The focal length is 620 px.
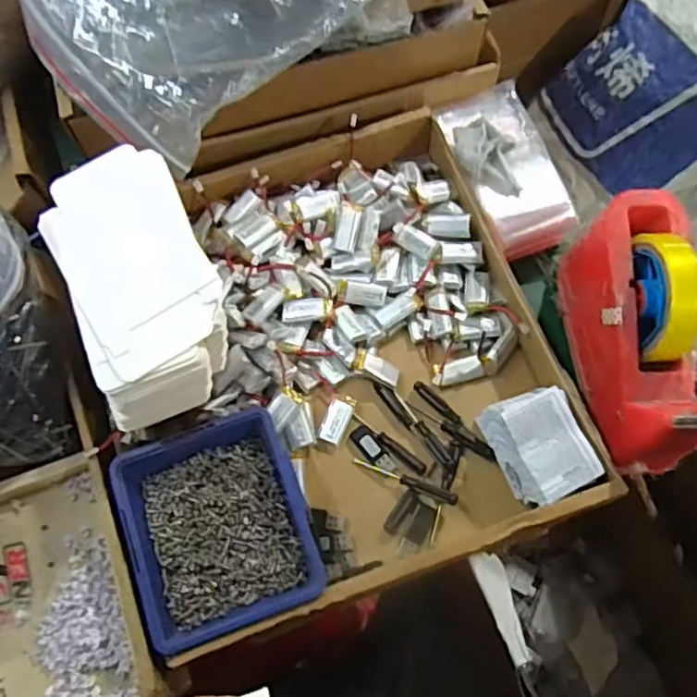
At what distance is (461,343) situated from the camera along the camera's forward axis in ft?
1.761

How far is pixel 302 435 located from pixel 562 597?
80.8 cm

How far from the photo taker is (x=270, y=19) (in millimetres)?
469

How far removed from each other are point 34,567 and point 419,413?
32.6 cm

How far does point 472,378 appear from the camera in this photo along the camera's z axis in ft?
1.730

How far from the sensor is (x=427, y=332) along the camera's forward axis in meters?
0.534

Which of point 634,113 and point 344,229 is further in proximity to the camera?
point 634,113

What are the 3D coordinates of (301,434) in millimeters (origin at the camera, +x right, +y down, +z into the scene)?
(-37, 68, 494)

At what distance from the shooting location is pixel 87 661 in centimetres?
44.9

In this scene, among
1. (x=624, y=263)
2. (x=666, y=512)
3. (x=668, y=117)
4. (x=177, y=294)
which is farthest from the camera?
(x=668, y=117)

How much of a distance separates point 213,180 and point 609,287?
343mm

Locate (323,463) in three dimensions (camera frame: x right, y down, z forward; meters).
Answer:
(-0.021, 0.095, 0.511)

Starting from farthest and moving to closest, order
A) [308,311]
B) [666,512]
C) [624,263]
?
[666,512], [308,311], [624,263]

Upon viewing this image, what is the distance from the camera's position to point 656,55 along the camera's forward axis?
3.372 feet

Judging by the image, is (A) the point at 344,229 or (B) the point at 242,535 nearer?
(B) the point at 242,535

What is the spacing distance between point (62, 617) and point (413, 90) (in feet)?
1.766

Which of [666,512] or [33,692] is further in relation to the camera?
[666,512]

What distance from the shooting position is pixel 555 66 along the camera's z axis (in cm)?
117.5

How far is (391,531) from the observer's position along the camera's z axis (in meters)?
0.484

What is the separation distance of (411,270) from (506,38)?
772 mm

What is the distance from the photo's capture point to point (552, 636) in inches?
40.20

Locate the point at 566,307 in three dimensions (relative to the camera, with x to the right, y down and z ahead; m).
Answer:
(0.191, -0.036, 0.543)
